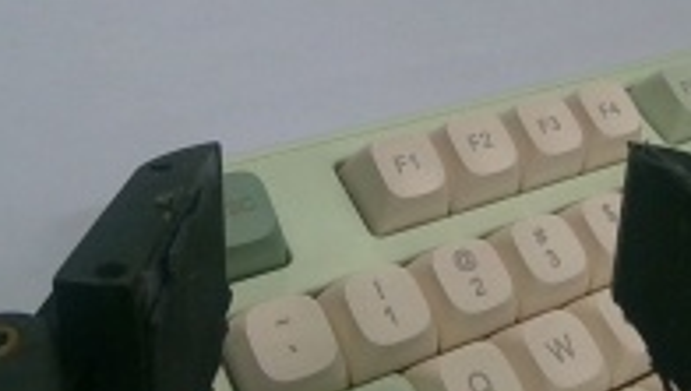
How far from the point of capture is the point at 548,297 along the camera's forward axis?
0.148 meters

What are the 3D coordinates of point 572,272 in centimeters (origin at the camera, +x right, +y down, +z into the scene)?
(4.4, 1.5, 15.0)

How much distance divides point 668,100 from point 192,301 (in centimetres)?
14.8

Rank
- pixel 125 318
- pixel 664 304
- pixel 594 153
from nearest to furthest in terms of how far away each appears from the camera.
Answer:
pixel 125 318, pixel 664 304, pixel 594 153

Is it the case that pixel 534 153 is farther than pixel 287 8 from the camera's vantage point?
No

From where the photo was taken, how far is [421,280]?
14.3 cm

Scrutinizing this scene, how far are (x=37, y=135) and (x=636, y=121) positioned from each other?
5.78 inches

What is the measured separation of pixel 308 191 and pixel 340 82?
7.8cm

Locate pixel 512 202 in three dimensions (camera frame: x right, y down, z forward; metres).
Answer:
(0.036, 0.002, 0.165)

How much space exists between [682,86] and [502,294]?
86 millimetres

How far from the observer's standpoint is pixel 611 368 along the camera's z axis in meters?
0.143

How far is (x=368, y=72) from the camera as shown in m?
0.233

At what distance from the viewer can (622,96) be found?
18.3 centimetres

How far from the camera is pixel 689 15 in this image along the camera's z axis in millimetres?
290

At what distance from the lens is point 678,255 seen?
89 millimetres

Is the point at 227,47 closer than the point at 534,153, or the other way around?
the point at 534,153

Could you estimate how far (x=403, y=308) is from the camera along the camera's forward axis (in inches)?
5.35

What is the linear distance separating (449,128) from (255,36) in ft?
0.309

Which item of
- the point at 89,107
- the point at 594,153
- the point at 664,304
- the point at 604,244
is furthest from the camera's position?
the point at 89,107

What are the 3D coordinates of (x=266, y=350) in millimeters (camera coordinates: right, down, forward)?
(-13, 25, 125)

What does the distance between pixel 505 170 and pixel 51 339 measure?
112 millimetres

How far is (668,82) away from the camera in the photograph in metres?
0.190

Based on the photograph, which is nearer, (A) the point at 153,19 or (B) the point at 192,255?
(B) the point at 192,255
